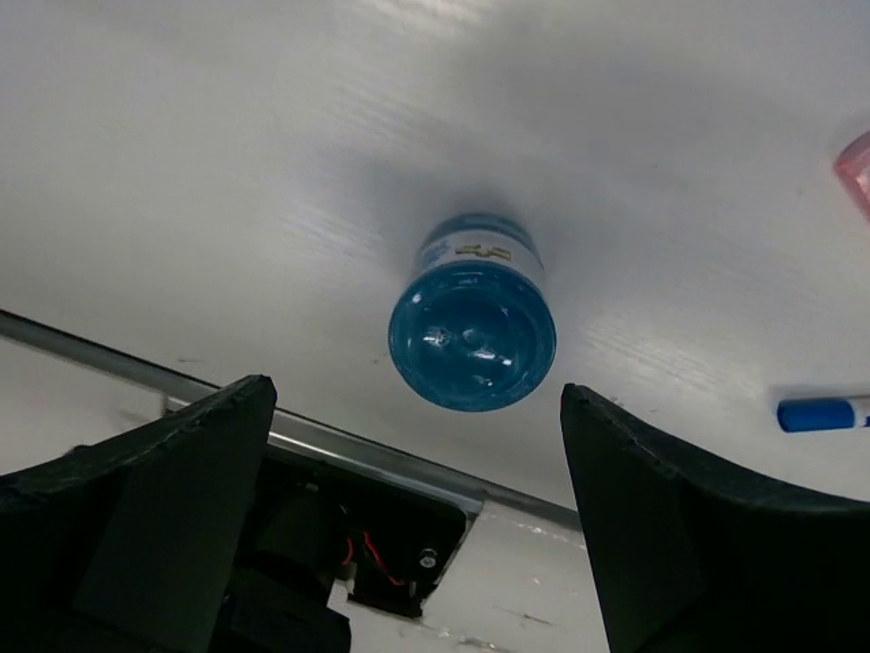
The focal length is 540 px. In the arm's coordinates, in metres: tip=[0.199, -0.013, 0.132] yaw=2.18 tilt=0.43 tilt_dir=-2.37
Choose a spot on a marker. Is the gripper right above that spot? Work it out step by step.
Marker: pixel (829, 414)
Spot straight below the gripper: (429, 317)
Gap right in the image ≈ 0.200 m
Gap up in the image ≈ -0.076 m
Image right, in the arm's axes = (cos(yaw), sin(yaw)) = (cos(2.18), sin(2.18)) = (-0.572, 0.820)
Image up, in the arm's axes = (-sin(yaw), cos(yaw)) = (-0.820, -0.572)
Move = gap right × image right + gap up × image up = 0.200 × (-0.572, 0.820) + (-0.076) × (-0.820, -0.572) = (-0.052, 0.207) m
New position = tip + move = (0.199, -0.013) + (-0.052, 0.207) = (0.147, 0.194) m
Distance to move = √((-0.052)² + 0.207²) = 0.213 m
Lined up (within 0.02 m)? 0.213 ≥ 0.02, so no
